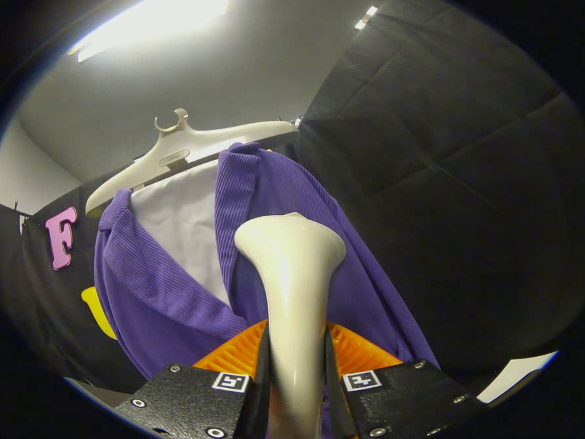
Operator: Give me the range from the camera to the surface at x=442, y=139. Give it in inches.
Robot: 16.6 inches
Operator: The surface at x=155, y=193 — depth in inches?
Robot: 8.3 inches
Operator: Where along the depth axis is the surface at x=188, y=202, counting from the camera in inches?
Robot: 8.5 inches
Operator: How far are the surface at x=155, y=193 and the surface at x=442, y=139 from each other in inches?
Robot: 24.7 inches
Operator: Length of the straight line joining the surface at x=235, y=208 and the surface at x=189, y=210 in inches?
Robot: 2.3 inches
